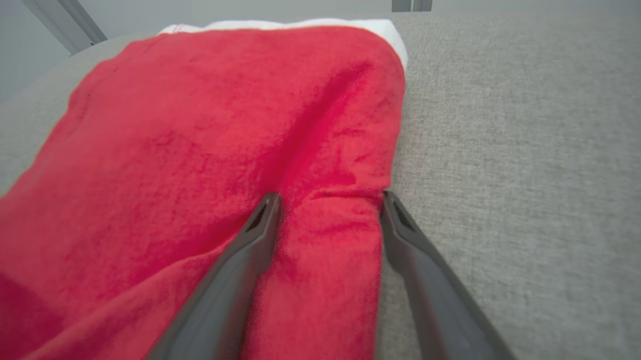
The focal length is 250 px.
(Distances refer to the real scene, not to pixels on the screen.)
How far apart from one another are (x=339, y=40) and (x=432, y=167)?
69 mm

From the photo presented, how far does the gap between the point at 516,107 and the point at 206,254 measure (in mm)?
153

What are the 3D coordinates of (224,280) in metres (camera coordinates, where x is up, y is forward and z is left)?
(-0.028, 0.067, 0.026)

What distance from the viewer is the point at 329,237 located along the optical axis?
0.084 metres

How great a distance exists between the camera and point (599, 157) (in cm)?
9.6

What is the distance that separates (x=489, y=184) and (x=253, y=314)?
100mm

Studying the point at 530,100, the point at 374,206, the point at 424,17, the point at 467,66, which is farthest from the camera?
the point at 424,17

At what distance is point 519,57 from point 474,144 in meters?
0.082

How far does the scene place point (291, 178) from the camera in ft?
0.335

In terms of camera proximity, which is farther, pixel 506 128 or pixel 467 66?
pixel 467 66

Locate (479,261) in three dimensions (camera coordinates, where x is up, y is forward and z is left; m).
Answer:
(-0.029, 0.084, -0.055)

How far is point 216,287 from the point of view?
6.5 centimetres

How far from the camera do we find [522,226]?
8.7cm

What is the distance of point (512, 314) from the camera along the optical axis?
74 mm

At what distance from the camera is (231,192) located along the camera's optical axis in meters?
0.094

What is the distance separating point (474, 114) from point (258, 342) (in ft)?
0.439

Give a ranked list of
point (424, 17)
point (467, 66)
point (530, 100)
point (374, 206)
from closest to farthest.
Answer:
point (374, 206), point (530, 100), point (467, 66), point (424, 17)

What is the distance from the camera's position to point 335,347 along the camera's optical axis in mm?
66

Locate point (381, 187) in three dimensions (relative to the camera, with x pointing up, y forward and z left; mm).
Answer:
(-4, 95, -23)

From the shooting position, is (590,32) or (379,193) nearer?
(379,193)

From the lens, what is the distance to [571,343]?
6.7 centimetres

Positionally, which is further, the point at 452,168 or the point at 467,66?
the point at 467,66

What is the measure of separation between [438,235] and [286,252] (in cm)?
5.6
